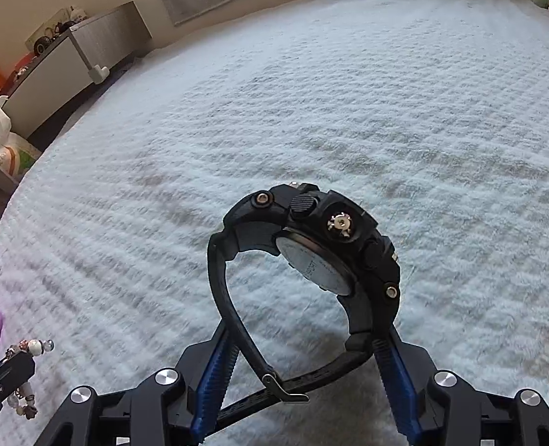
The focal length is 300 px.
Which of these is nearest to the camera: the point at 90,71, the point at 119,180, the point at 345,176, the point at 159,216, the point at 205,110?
the point at 345,176

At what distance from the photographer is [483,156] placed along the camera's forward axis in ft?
0.573

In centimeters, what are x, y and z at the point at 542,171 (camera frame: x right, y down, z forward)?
(18.6, -4.2, 14.8)

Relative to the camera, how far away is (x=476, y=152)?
179mm

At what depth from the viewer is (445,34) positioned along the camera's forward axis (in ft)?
1.152

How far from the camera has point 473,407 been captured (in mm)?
52

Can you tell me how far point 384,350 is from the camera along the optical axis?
88 mm

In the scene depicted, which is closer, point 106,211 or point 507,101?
point 507,101

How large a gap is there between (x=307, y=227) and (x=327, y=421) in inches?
3.46

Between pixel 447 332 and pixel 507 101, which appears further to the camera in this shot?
pixel 507 101

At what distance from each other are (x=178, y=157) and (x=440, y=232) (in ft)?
0.831

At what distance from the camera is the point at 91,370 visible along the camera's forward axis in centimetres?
17.0

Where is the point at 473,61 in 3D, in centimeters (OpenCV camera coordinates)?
(23.6, -21.0, 27.4)

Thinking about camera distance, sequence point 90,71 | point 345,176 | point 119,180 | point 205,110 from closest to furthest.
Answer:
point 345,176, point 119,180, point 205,110, point 90,71

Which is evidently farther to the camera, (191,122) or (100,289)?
(191,122)

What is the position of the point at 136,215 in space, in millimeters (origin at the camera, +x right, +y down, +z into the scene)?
(-129, -9, 262)

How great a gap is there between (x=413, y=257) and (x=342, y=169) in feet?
0.287

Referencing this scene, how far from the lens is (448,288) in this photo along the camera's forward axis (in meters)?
0.130

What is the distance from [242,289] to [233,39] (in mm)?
663

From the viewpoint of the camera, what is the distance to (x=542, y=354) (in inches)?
3.50

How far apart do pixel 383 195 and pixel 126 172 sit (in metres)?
0.293

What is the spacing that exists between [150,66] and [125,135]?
53.4 cm

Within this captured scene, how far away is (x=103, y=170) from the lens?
0.368 metres
